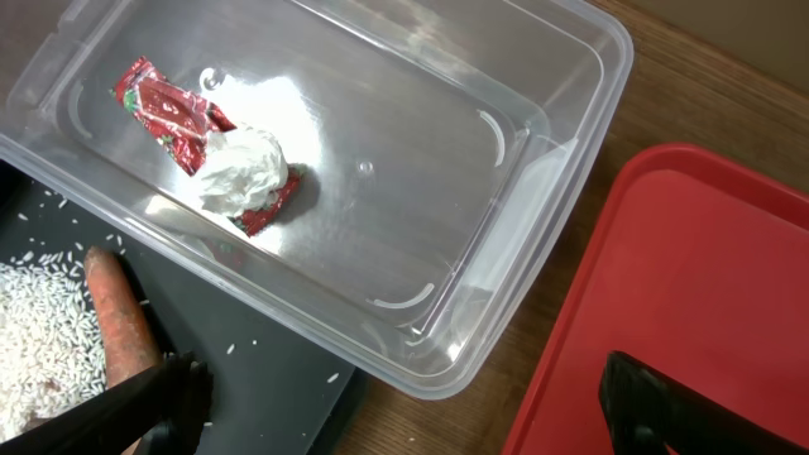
lateral move to align with the carrot = left: 152 mm
the red serving tray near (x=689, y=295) left/right of gripper = right
the red serving tray forward offset from the jaw tips along the gripper's pointing direction = 152 mm
end effector to the carrot axial = 104 mm
